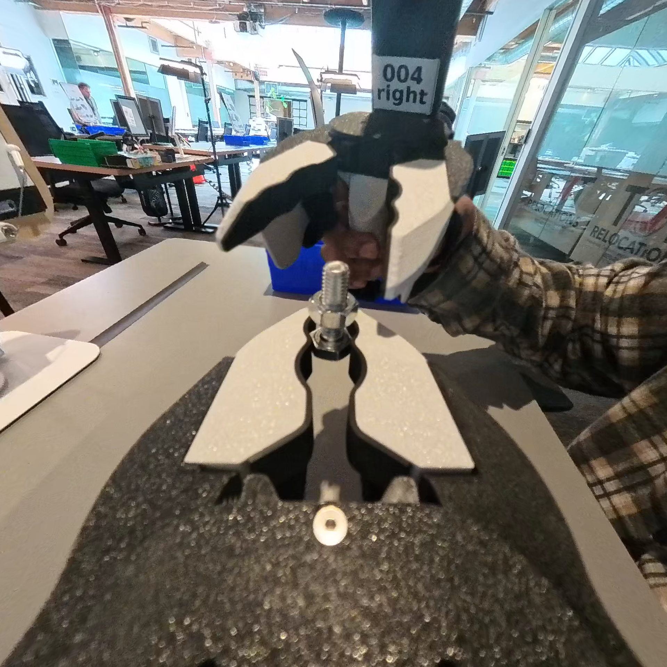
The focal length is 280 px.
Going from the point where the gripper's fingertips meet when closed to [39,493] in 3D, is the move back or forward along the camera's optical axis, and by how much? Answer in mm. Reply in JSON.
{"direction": "forward", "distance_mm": 86}

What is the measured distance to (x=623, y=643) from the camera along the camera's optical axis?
4.1cm

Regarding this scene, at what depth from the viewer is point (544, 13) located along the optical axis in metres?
3.261

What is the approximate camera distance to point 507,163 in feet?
13.845

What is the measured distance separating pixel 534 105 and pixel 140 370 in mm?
5427

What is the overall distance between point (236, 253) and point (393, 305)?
16.20 inches

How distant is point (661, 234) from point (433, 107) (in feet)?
9.393

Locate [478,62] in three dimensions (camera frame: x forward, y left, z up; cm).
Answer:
(485.3, -252.2, 469.7)

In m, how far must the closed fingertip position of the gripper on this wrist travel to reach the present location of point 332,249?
0.082

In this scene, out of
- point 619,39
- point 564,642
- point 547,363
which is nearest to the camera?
point 564,642

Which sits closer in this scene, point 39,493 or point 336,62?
point 39,493

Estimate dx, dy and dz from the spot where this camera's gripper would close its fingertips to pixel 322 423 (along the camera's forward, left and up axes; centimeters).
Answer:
(16.2, 1.2, -10.8)

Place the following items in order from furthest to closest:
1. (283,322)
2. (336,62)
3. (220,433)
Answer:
(336,62)
(283,322)
(220,433)

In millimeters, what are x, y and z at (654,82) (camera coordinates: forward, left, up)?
(2111, -2423, 1893)

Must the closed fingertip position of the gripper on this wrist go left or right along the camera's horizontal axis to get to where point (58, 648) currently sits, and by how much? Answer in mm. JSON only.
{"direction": "left", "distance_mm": 37}

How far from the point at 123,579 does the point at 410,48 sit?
0.232 m

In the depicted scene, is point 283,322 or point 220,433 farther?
point 283,322

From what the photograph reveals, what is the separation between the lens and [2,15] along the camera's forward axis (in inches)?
178.30

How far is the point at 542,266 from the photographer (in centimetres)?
29.6

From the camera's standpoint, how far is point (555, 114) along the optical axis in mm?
2954

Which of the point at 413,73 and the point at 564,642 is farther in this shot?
the point at 413,73

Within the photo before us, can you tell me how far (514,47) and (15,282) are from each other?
6.575 m

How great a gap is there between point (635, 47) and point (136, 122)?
4.298 meters

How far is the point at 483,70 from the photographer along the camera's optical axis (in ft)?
15.776

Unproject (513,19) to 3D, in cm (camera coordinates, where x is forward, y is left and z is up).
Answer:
(396.6, -255.3, 444.4)

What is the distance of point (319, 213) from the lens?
0.572 feet

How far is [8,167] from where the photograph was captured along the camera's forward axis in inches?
11.29
